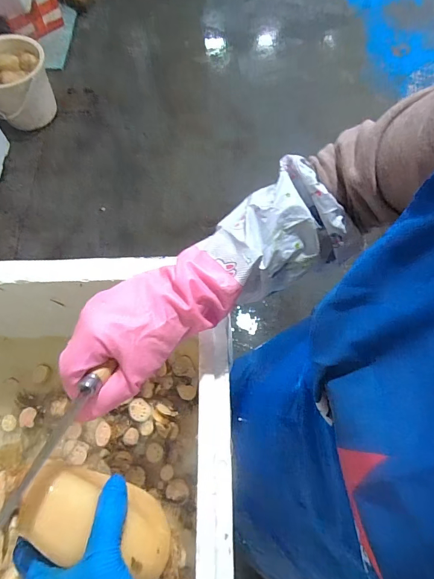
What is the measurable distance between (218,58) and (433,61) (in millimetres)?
1112

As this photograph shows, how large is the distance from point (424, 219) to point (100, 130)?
1868mm

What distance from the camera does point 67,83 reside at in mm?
1815

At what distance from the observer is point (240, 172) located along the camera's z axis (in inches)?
78.16

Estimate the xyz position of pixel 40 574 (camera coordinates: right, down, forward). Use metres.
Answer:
(-0.127, 0.203, 0.274)

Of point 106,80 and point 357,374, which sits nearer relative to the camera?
point 357,374

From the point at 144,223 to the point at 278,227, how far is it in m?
1.34

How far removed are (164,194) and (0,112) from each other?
0.78 metres

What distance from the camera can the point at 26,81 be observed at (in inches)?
57.00

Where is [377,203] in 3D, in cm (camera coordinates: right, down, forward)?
(13.2, -7.2, 30.8)

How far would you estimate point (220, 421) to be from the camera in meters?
0.39

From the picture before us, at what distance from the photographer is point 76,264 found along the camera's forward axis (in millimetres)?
450

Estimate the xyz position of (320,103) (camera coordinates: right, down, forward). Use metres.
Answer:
(0.517, -0.928, 1.818)

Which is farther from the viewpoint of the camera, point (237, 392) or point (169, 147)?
point (169, 147)

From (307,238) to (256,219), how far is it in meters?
0.05

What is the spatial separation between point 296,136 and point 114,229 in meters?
1.06

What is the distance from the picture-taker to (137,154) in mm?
1816

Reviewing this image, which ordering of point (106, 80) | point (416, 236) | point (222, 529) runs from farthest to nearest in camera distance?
point (106, 80), point (222, 529), point (416, 236)

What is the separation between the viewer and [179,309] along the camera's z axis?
1.061ft

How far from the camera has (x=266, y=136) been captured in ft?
6.20

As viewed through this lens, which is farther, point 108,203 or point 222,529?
point 108,203

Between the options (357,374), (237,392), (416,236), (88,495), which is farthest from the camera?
(237,392)

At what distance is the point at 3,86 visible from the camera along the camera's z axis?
55.68 inches
